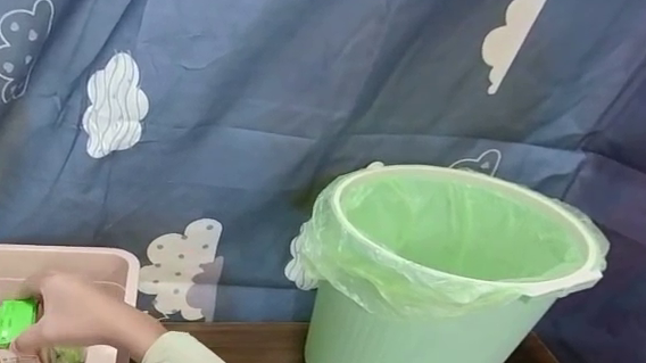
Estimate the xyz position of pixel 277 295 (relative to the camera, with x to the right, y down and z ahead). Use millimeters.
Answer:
(-62, 186, 806)

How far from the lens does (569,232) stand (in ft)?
2.210

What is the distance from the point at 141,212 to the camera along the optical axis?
667 millimetres

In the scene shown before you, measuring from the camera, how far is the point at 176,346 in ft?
1.347

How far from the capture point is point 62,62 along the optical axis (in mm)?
576

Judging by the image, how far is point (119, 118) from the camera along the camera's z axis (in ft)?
1.940

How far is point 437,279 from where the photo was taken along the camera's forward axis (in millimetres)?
526

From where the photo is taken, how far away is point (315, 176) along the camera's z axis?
0.718 m

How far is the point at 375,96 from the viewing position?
0.682 metres

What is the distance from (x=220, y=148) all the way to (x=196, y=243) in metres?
0.156

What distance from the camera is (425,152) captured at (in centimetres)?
77.0

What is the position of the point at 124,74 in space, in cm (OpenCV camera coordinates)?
(-20.7, -13.0, 57.3)

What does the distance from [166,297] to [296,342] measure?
0.670 ft

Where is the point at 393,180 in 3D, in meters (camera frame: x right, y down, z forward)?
(0.084, 0.001, 0.750)
